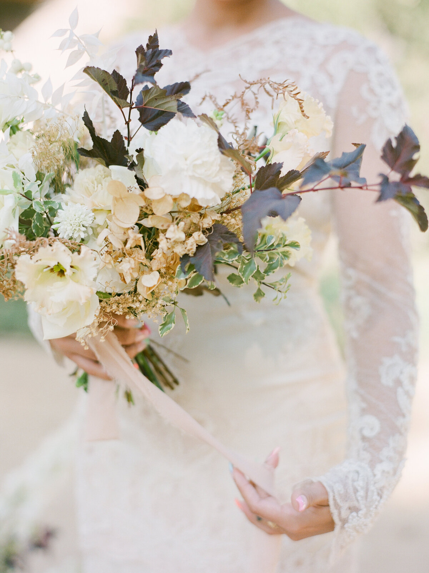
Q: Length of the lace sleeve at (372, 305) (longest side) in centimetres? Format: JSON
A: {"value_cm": 58.5}
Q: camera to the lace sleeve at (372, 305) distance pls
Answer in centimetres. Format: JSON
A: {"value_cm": 91.3}
